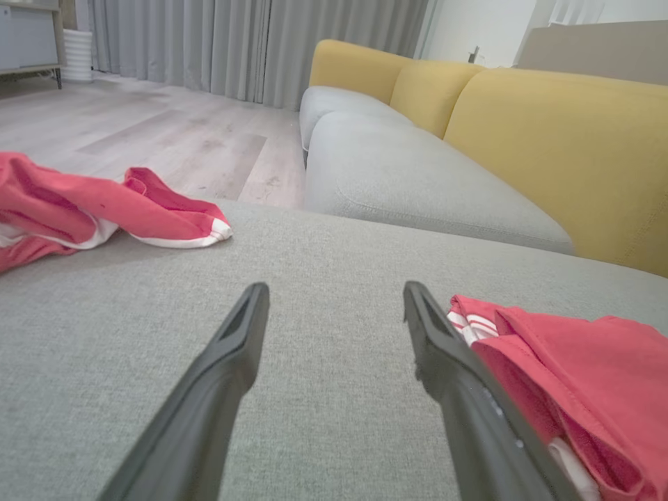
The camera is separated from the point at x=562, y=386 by 17.4 cm.
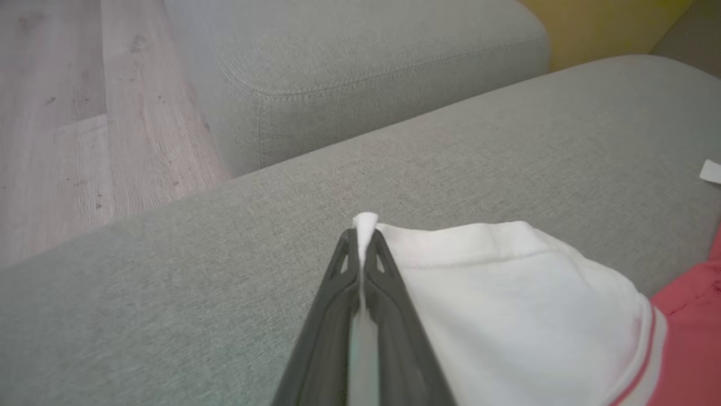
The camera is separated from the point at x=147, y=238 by 15.5 cm.
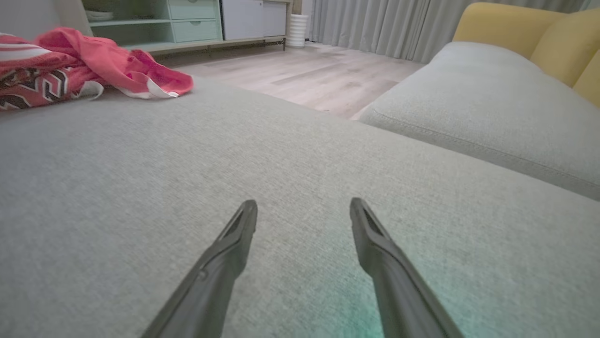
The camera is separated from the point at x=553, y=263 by 12.5 cm.
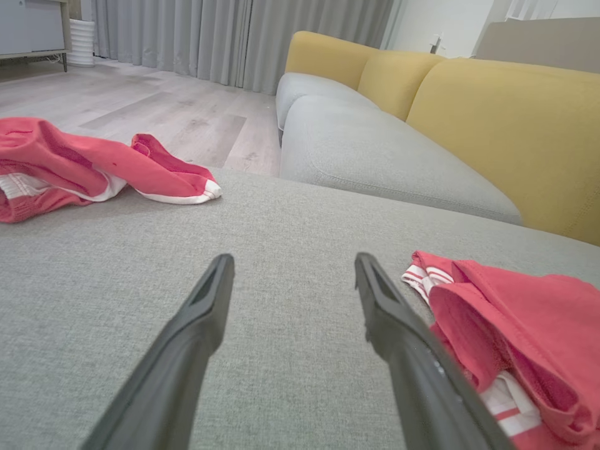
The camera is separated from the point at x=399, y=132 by 109.7 cm.
